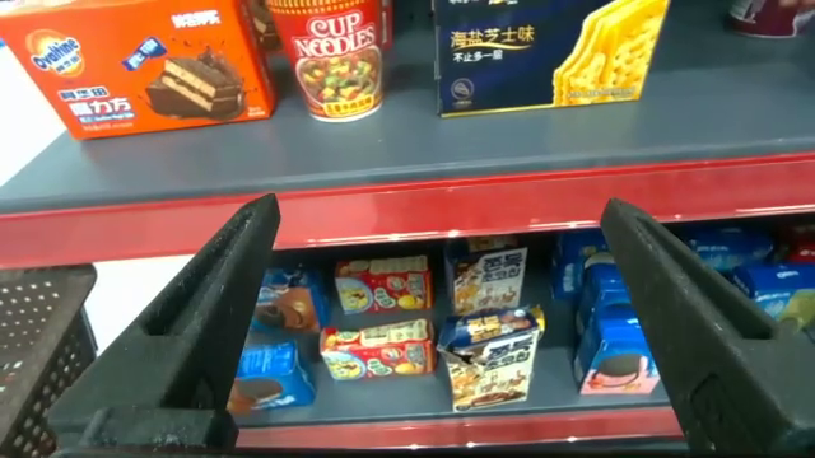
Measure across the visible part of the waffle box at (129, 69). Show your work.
Actual size ~ 18.0 cm
Opposite edges: (26, 69), (264, 69)
Size in the image = 264 - 26 = 238 px
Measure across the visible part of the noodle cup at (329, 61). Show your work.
Actual size ~ 6.9 cm
Opposite edges: (290, 61), (381, 61)
Size in the image = 381 - 290 = 91 px
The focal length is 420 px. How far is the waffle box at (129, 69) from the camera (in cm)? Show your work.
Depth = focal length * actual size / size in the image = 420 * 18.0 / 238 = 31.8 cm
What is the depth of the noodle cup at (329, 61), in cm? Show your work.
Depth = focal length * actual size / size in the image = 420 * 6.9 / 91 = 31.8 cm
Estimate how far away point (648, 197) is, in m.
0.292
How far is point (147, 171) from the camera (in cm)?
32.6
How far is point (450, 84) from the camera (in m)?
0.324
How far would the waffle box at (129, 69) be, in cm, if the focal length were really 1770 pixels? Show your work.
Depth = focal length * actual size / size in the image = 1770 * 18.0 / 238 = 133.9 cm
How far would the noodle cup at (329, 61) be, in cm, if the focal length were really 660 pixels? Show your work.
Depth = focal length * actual size / size in the image = 660 * 6.9 / 91 = 50.0 cm
